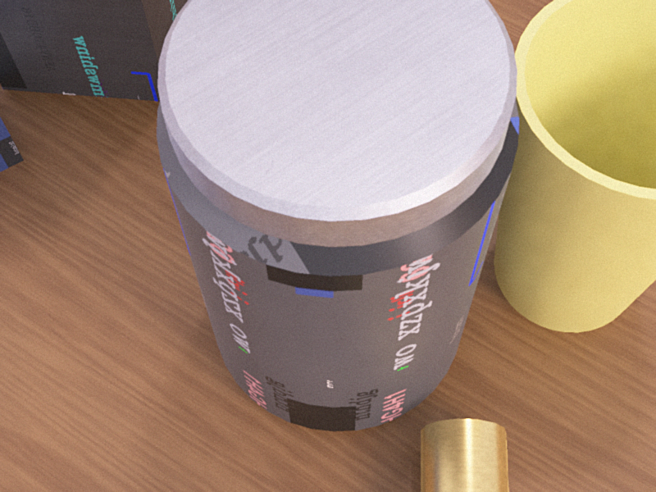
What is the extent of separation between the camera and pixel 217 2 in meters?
0.209

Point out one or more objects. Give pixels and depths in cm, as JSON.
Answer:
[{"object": "jar", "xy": [338, 189], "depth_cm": 18.5}]

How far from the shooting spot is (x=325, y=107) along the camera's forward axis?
0.195 m

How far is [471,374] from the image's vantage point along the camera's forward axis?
31.4 centimetres

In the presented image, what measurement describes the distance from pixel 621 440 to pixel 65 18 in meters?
0.244

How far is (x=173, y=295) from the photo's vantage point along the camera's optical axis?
32.9 cm

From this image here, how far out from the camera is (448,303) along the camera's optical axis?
237mm

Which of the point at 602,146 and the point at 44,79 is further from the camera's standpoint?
the point at 44,79

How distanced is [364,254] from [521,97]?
7.0 centimetres

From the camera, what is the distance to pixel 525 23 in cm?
38.8

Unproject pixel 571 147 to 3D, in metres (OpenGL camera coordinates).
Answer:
(0.083, 0.034, -0.311)

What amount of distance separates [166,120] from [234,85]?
0.016 meters

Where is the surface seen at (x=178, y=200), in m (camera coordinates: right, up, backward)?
(-0.034, 0.010, -0.210)

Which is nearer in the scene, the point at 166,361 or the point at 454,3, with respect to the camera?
the point at 454,3

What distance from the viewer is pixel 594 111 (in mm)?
296

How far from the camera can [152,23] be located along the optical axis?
33.6 centimetres

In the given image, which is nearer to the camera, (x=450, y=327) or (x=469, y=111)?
(x=469, y=111)

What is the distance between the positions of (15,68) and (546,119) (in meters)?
0.207
